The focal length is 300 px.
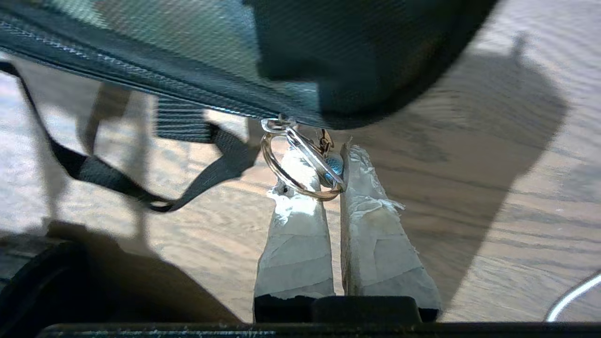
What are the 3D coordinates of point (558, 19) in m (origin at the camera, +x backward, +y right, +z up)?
(-0.237, 0.202, 0.119)

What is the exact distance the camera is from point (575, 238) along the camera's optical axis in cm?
33.6

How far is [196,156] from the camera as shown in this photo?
0.305 m

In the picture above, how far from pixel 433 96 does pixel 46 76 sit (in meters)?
0.350

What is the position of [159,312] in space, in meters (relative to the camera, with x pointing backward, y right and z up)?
(-0.417, -0.199, -0.198)

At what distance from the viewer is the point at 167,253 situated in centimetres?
36.9

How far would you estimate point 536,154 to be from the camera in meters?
0.289

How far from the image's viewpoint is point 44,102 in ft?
0.937

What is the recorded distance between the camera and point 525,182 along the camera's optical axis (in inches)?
11.97

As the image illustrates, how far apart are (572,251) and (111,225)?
535 millimetres

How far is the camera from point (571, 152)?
288 mm

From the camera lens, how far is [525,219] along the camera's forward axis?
32.6 centimetres

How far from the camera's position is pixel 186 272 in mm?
383

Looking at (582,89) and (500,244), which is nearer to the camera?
(582,89)

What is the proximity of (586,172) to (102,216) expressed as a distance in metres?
0.519

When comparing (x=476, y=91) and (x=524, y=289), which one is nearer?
(x=476, y=91)

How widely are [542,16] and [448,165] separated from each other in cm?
13.9

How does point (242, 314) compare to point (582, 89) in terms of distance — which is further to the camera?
point (242, 314)

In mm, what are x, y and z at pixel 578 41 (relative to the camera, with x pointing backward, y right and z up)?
(-243, 224, 105)

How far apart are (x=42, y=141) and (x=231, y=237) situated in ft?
0.714
